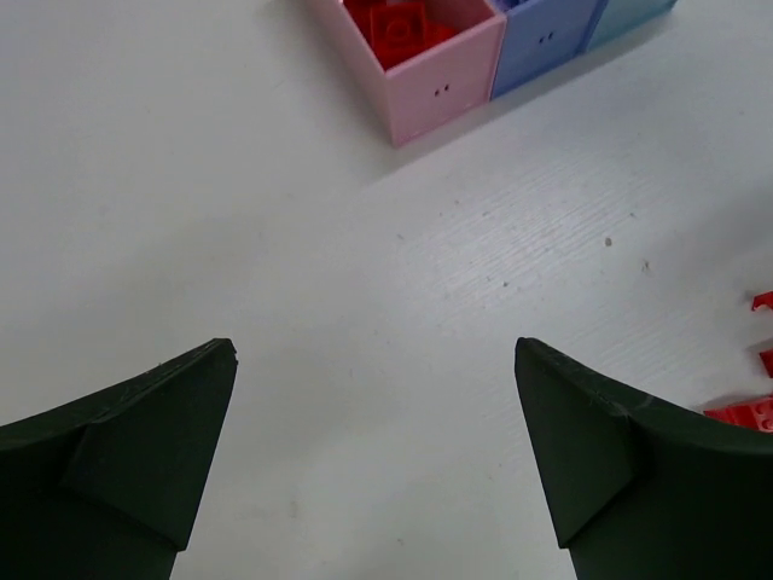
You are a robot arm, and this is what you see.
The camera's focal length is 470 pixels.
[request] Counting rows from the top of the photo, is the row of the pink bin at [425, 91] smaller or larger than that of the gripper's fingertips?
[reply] smaller
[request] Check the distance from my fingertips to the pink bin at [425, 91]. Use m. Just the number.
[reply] 0.192
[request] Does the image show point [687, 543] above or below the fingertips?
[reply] below
